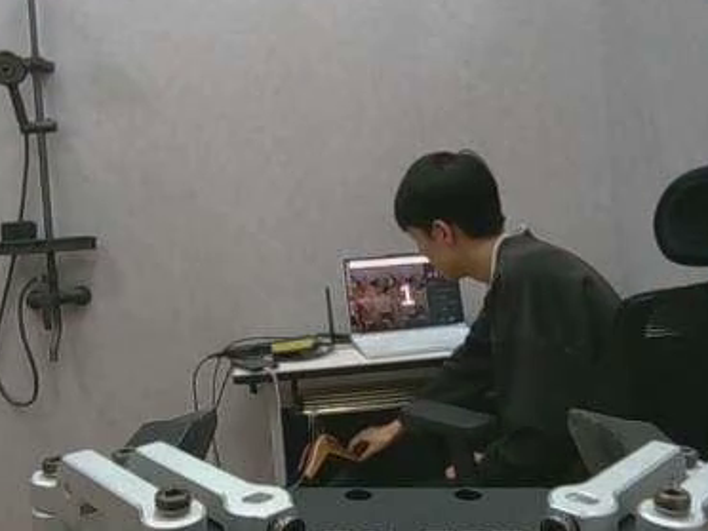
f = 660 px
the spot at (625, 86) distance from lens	193 cm
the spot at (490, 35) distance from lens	200 cm
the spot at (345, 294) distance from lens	198 cm
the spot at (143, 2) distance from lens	190 cm
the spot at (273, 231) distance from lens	196 cm
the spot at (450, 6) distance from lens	199 cm
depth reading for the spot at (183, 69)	192 cm
